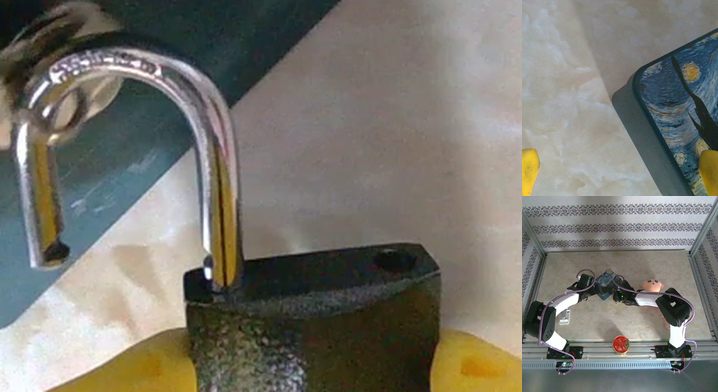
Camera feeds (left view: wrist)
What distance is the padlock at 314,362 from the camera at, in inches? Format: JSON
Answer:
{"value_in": 3.2}
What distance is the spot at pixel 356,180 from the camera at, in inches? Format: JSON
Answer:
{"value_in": 4.1}
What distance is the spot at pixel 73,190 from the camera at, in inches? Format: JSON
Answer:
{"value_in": 4.2}
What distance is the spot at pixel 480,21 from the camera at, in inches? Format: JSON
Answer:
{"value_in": 3.7}
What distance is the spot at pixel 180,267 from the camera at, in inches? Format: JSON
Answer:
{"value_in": 4.9}
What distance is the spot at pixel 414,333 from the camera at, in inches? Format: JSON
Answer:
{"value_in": 3.3}
